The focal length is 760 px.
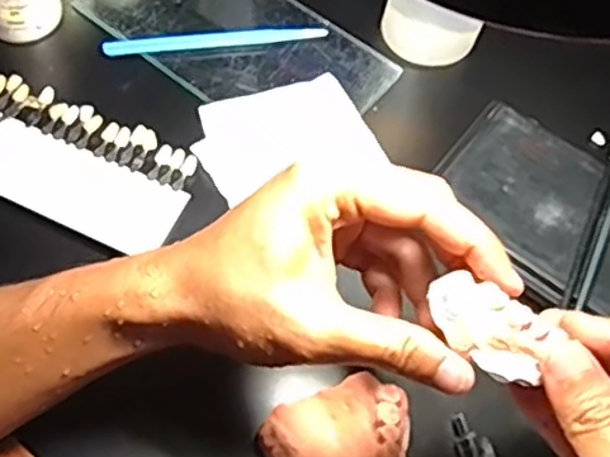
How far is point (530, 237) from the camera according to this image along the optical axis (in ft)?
1.379

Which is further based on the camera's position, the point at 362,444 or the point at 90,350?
the point at 362,444

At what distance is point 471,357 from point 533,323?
0.086ft

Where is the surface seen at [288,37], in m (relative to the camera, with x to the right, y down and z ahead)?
(-0.013, -0.124, 0.490)

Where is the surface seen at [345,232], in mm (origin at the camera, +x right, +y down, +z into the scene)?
(16, 2, 335)

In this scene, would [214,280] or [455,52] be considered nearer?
[214,280]

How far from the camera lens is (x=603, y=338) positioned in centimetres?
29.8

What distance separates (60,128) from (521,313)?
28.3 centimetres

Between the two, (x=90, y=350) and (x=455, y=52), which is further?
(x=455, y=52)

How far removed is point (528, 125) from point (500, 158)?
0.107 ft

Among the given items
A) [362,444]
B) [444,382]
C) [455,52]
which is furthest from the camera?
[455,52]

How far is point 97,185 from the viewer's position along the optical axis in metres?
0.424

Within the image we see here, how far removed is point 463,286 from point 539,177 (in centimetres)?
16.6

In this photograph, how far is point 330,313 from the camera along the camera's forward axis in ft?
0.967

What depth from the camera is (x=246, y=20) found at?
494mm

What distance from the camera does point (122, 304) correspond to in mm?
301

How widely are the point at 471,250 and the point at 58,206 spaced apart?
0.235 m

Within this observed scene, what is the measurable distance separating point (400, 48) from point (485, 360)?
0.867 ft

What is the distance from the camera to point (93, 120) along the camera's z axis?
44.0cm

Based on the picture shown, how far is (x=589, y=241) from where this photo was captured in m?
0.420

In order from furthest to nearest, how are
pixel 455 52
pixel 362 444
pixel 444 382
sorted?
pixel 455 52 > pixel 362 444 > pixel 444 382

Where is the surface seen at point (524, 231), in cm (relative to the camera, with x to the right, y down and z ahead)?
(11.3, 0.1, 42.2)

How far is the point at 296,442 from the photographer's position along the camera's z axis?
0.363 m
